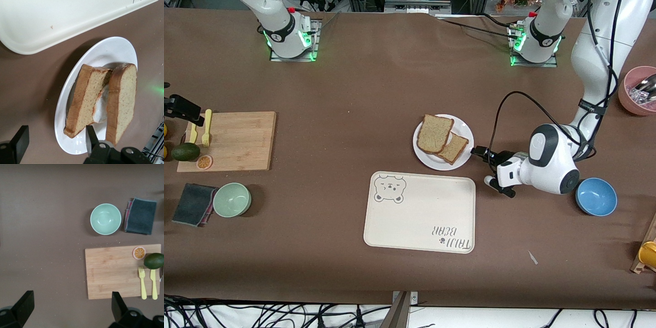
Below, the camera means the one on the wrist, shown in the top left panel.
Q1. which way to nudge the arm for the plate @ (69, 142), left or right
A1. right

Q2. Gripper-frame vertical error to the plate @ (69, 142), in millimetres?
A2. down: 51

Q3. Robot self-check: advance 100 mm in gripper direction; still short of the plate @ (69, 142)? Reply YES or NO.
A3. NO

